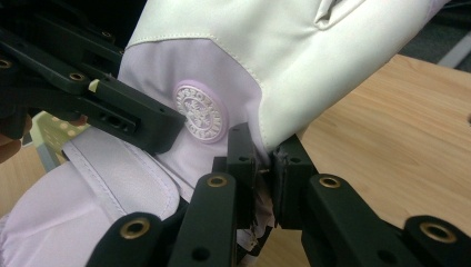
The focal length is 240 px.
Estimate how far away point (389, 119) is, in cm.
31.1
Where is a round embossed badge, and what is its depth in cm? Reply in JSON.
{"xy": [198, 104], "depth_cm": 10.2}
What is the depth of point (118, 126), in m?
0.091
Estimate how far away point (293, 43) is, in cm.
8.3
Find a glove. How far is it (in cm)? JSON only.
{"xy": [253, 62], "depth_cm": 8.9}
